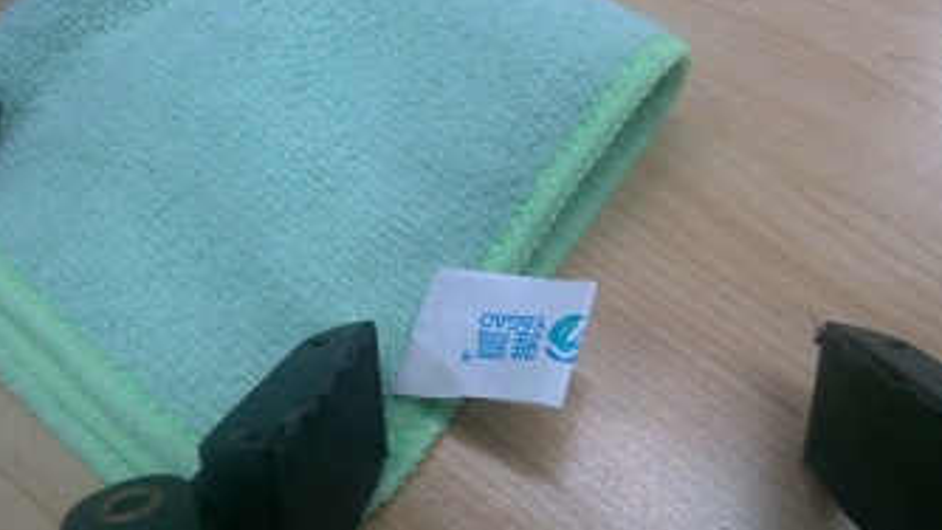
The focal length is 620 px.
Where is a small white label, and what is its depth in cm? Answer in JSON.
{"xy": [500, 322], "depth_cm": 9.4}
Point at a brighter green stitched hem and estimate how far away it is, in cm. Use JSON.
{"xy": [131, 441], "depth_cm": 9.3}
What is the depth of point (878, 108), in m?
0.139
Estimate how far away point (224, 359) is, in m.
0.096
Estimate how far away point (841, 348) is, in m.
0.081
